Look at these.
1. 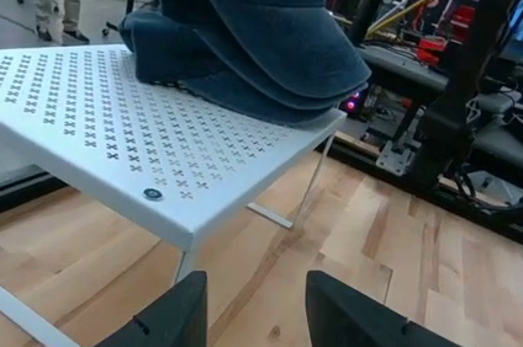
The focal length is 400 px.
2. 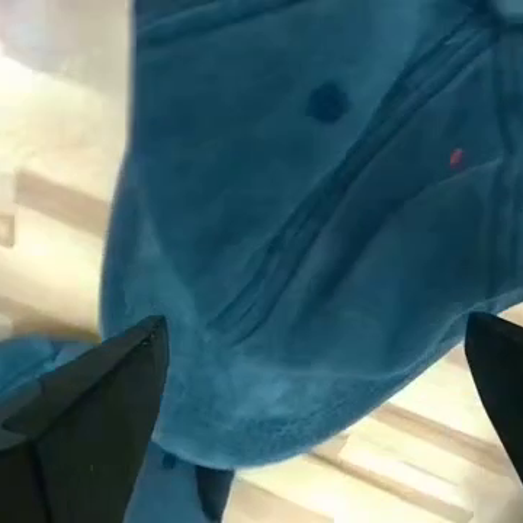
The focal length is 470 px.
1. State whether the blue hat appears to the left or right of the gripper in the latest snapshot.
Right
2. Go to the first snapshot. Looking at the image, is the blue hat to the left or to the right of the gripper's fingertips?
Left
